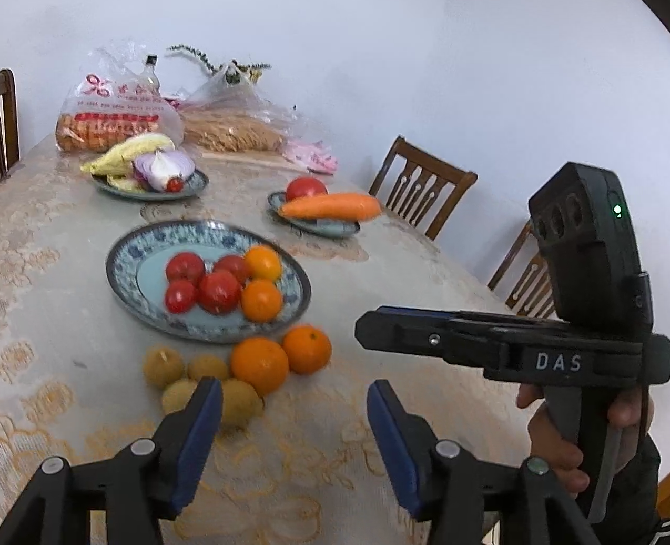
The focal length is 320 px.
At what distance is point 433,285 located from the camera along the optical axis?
0.462 m

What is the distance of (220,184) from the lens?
502mm

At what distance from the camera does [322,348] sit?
21.1cm

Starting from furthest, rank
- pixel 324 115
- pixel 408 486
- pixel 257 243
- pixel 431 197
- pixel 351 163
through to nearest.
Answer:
pixel 351 163 → pixel 324 115 → pixel 431 197 → pixel 257 243 → pixel 408 486

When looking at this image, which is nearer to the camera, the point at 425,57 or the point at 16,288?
the point at 16,288

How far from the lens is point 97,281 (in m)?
0.208

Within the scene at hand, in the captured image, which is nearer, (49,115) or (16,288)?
(16,288)

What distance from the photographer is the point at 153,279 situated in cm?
23.1

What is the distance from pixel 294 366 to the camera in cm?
20.6

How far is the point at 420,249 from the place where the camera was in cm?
58.7

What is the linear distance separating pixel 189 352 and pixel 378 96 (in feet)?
5.348

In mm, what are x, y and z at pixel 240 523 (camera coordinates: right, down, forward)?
(-41, 119, 114)

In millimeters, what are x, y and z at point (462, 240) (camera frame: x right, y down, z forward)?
(571, -150, 1363)

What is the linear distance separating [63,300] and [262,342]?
0.518ft

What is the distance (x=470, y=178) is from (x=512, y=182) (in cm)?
22.5

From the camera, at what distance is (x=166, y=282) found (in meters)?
0.234

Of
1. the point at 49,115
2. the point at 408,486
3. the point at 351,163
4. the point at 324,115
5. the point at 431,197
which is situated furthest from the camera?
the point at 351,163

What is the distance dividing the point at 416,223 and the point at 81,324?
4.130 feet

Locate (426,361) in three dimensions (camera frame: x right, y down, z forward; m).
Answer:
(0.089, 0.083, 0.292)

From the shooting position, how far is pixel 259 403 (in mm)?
165

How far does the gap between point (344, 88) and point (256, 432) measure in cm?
152.5

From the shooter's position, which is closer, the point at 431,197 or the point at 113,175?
the point at 113,175

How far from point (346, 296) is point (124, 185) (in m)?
0.305
